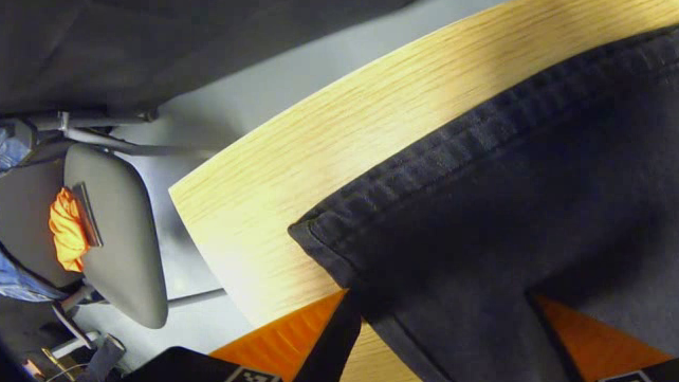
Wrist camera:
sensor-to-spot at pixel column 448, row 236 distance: 12 centimetres
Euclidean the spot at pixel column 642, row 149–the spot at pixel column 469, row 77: 7 centimetres
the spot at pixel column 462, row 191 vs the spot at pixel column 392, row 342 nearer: the spot at pixel column 462, row 191
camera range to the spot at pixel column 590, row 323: 9 centimetres
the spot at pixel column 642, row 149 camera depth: 9 centimetres
